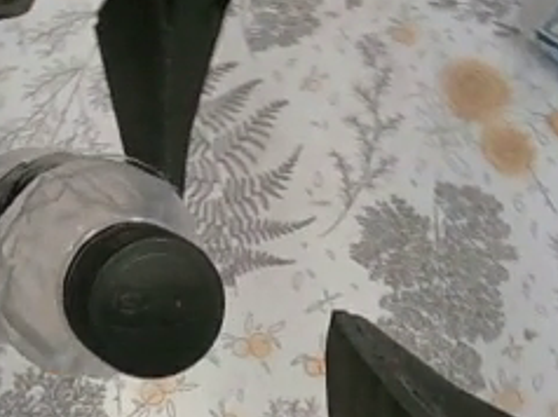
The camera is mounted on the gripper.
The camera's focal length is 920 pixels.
In terms of actual physical length, which is longer, the black cap at pixel [144, 294] or the bottle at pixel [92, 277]?
bottle

which direction does the bottle have to move sideways to be centered in the pic?
right

Picture the camera frozen in place: which way must the black cap at pixel [144, 294] move to reach the horizontal centre of the image?
right

